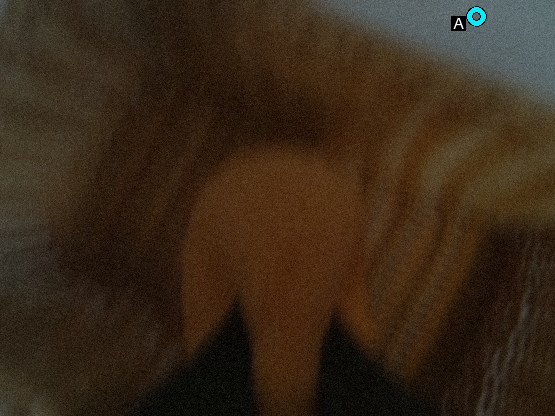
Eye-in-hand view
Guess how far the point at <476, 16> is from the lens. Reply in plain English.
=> Approximately 0.182 meters.
